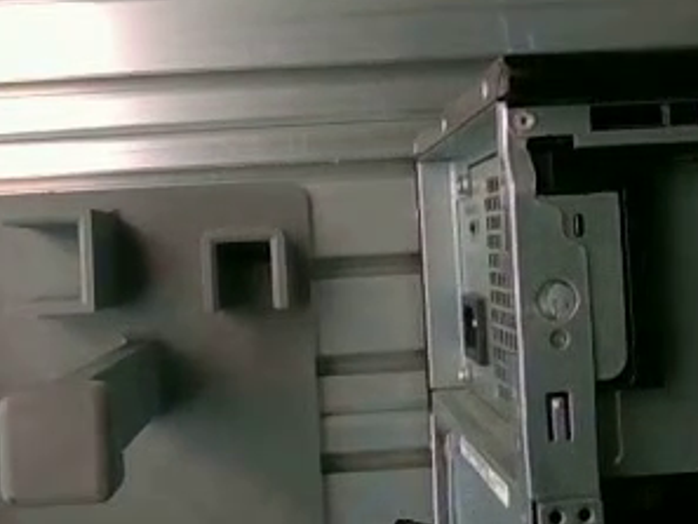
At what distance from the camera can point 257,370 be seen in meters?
0.377

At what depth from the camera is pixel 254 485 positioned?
377 millimetres

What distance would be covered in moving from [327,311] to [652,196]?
0.592 ft

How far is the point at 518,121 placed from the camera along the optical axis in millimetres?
218

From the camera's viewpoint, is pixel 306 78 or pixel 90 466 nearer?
pixel 90 466

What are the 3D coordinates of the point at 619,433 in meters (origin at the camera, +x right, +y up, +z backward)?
(0.065, -0.041, -0.229)

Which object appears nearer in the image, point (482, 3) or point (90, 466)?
point (90, 466)

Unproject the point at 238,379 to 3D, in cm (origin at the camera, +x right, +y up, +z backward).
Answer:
(-4.5, -4.7, -37.6)

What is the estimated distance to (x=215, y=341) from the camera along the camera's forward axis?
1.232ft

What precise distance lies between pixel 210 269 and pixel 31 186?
0.096 m

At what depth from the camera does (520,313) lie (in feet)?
0.703

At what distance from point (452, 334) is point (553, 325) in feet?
0.514

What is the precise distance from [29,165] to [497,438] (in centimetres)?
22.1

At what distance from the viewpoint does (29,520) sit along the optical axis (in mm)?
371

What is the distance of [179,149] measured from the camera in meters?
0.380

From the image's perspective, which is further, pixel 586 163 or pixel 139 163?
pixel 139 163

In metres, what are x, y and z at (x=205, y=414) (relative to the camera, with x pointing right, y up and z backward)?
(-0.058, -0.061, -0.376)

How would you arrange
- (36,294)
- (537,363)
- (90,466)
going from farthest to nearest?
(36,294), (90,466), (537,363)

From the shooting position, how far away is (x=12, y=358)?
370 millimetres

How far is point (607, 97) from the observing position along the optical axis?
218 millimetres

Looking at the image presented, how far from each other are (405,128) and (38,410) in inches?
7.98

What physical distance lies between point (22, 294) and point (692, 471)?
258mm

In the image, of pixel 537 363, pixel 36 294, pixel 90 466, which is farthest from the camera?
pixel 36 294
